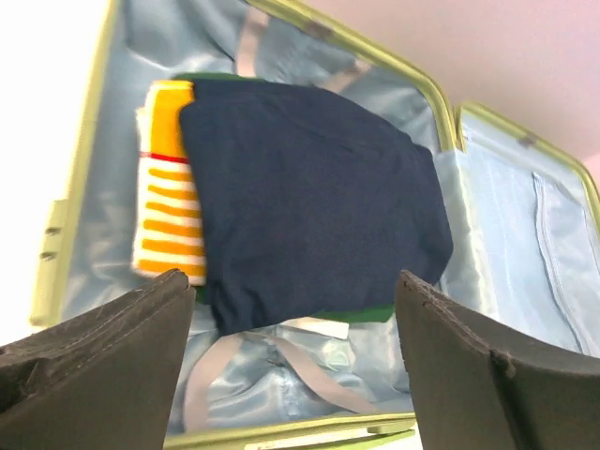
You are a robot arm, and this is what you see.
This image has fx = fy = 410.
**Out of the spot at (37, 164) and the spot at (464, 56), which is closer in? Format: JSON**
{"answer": "spot at (37, 164)"}

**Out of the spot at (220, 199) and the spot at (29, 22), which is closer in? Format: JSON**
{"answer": "spot at (220, 199)"}

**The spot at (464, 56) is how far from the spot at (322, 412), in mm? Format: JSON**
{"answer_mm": 526}

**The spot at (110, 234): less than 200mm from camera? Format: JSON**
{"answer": false}

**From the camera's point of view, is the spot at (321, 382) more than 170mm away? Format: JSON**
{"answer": true}

